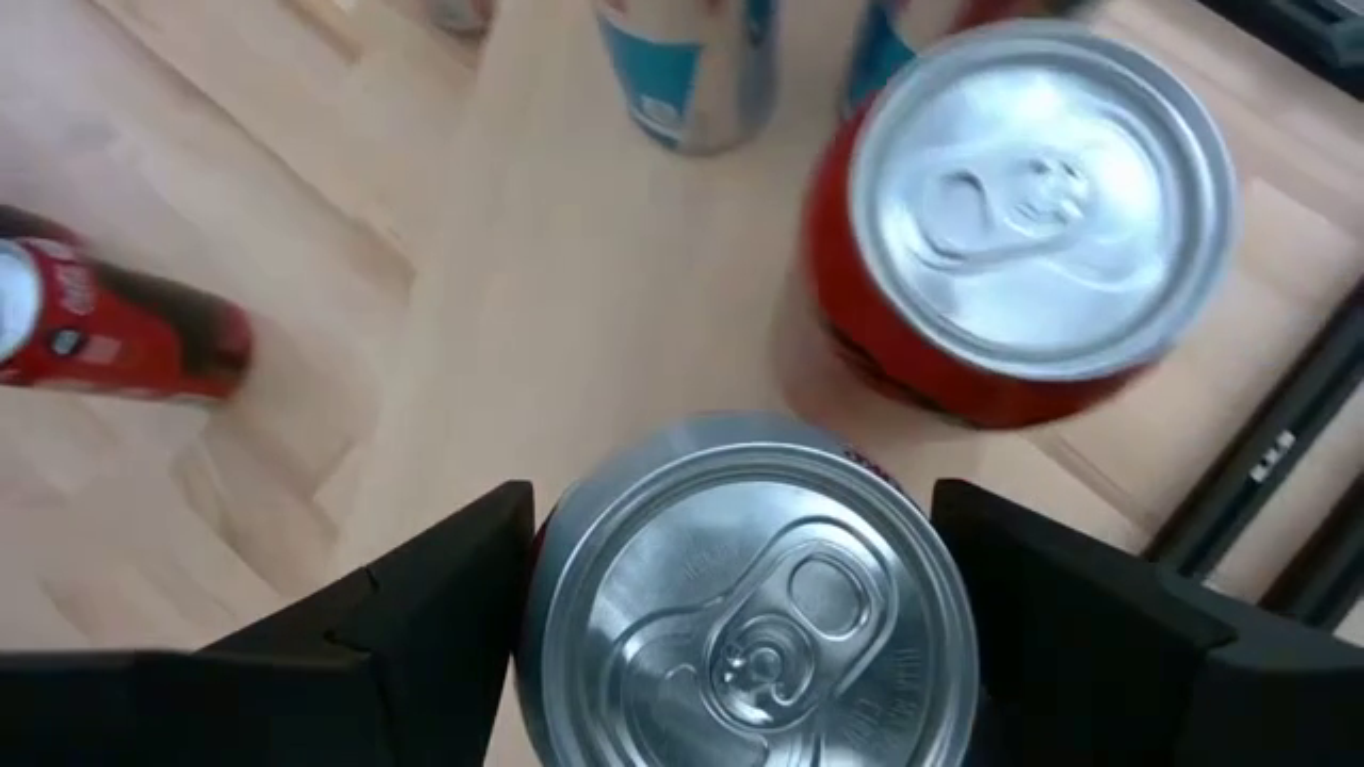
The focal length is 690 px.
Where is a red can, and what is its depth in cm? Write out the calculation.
Location: (1034, 203)
Opposite edges: (886, 371), (1159, 67)
Size in the image = sqrt((1159 - 886)^2 + (371 - 67)^2) = 409 px
True size ≈ 6.0 cm
Depth = focal length * true size / size in the image = 690 * 6.0 / 409 = 10.1 cm
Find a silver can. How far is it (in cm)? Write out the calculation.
Location: (747, 608)
Opposite edges: (531, 590), (964, 590)
Size in the image = 964 - 531 = 433 px
True size ≈ 5.4 cm
Depth = focal length * true size / size in the image = 690 * 5.4 / 433 = 8.6 cm
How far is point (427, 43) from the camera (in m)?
0.413
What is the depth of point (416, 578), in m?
0.072
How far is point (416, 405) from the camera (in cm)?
23.4
